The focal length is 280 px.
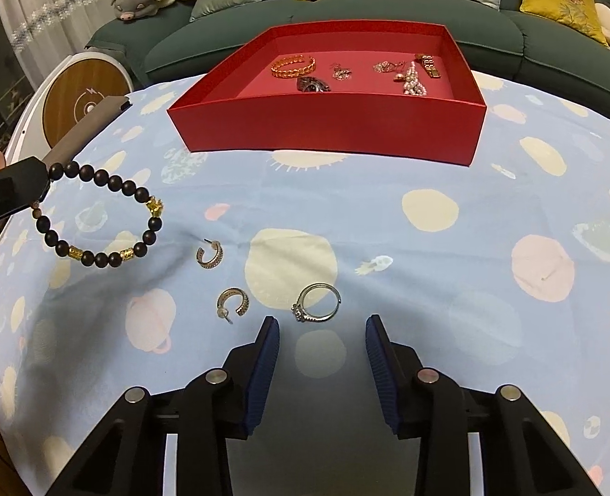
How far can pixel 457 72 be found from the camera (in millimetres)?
197

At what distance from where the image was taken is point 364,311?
0.132m

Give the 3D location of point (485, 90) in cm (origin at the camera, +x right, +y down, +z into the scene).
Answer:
(19.1, -17.0, 22.3)

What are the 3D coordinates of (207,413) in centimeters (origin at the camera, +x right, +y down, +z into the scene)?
(-2.6, 4.3, 6.2)

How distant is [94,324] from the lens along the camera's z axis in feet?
0.520

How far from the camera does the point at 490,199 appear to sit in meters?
0.151

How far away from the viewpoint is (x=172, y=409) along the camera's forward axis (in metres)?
0.068

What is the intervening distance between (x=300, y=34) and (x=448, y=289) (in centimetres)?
37.5

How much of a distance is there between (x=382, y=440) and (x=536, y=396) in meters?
0.078

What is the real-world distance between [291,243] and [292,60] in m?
0.292

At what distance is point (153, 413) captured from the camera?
0.065m

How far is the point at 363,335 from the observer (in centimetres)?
12.5

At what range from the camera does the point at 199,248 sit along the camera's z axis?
6.81 inches

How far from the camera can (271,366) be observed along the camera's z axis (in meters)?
0.104

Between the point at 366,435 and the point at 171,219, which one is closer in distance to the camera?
the point at 366,435

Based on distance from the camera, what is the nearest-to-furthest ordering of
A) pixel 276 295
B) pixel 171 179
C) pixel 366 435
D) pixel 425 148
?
pixel 366 435, pixel 276 295, pixel 425 148, pixel 171 179

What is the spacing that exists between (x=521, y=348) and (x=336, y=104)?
0.574 feet

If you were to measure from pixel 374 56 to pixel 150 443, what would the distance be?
40.5 cm

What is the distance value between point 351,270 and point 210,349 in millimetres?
85

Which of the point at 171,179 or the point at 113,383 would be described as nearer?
the point at 113,383

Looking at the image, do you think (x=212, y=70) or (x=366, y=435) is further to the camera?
(x=212, y=70)

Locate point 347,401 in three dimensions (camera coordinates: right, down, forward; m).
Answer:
(0.018, 0.067, 0.110)

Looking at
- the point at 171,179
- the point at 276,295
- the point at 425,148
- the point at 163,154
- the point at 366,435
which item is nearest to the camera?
the point at 366,435
